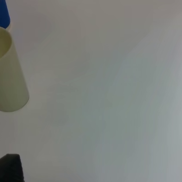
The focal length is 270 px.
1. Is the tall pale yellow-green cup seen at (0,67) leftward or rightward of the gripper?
left
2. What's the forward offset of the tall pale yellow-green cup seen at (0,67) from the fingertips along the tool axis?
about 0.217 m
